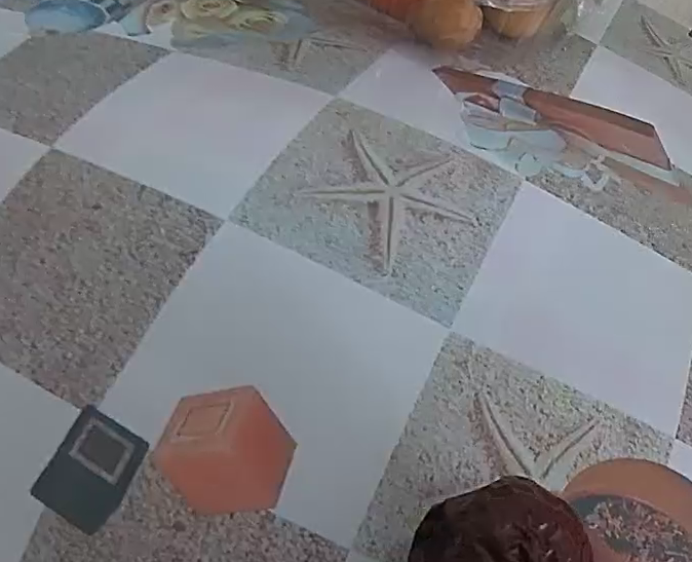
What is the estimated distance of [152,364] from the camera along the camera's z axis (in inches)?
5.69

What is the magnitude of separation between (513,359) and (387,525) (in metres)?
0.054

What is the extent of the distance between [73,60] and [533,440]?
20.2cm

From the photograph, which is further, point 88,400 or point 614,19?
point 614,19

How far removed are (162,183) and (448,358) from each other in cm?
9.4

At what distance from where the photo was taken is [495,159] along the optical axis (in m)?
0.196

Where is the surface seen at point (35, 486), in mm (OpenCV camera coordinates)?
(-72, 40, 126)

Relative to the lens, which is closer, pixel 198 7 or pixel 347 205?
pixel 347 205

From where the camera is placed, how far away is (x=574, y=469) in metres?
0.140

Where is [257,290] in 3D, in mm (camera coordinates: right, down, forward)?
(-22, 2, 158)

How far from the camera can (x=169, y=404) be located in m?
0.140

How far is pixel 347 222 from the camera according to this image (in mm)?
173

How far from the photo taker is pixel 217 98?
0.652 ft

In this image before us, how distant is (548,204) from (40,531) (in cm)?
16.5

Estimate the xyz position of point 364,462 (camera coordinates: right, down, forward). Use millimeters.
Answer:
(4, 40, 137)

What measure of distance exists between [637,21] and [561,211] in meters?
0.168

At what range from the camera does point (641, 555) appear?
0.425ft

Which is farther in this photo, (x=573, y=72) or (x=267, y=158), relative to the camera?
(x=573, y=72)

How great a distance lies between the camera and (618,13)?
0.282 meters

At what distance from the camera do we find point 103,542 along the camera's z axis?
0.121 metres

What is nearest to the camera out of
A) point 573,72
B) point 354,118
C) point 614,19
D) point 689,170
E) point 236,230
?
point 236,230

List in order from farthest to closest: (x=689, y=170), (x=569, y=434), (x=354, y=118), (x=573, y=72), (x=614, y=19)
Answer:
(x=614, y=19) → (x=573, y=72) → (x=689, y=170) → (x=354, y=118) → (x=569, y=434)

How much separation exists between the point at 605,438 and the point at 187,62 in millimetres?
182
